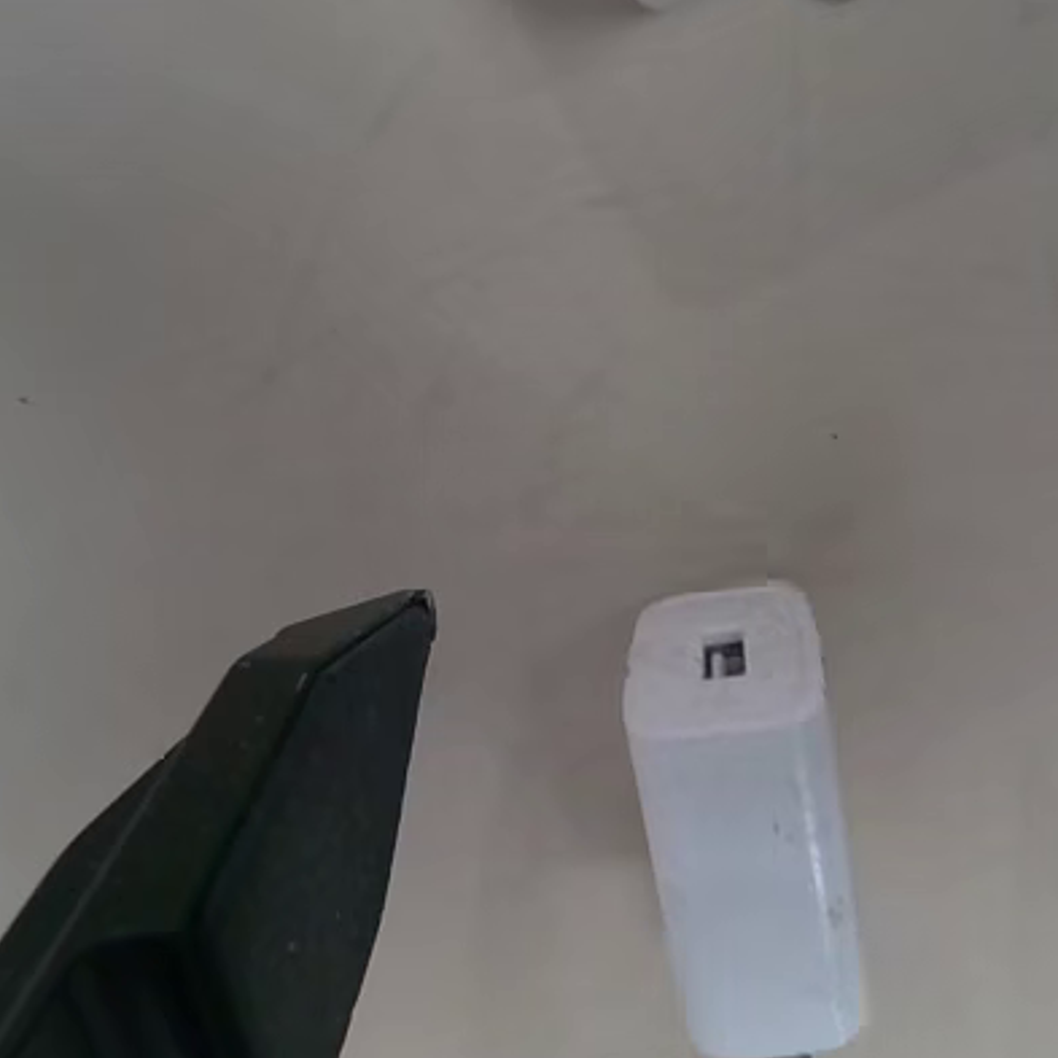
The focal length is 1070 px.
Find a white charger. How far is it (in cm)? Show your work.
Location: (730, 744)
Opposite edges: (651, 841), (840, 814)
Size in the image = sqrt((840 - 651)^2 + (841 - 814)^2) = 191 px
Physical size: about 2.0 cm
Depth = focal length * physical size / size in the image = 1070 * 2.0 / 191 = 11.2 cm
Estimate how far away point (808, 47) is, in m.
0.12
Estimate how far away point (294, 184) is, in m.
0.12
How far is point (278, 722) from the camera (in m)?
0.07
